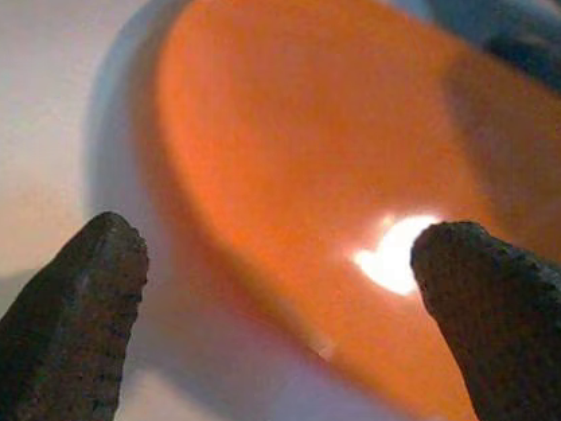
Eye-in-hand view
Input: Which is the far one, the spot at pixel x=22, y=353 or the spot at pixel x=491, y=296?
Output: The spot at pixel x=491, y=296
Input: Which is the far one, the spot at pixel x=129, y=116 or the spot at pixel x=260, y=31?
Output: The spot at pixel x=260, y=31
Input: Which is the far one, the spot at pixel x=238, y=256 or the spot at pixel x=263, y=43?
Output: The spot at pixel x=263, y=43
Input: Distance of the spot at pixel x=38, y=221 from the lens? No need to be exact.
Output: 13 centimeters
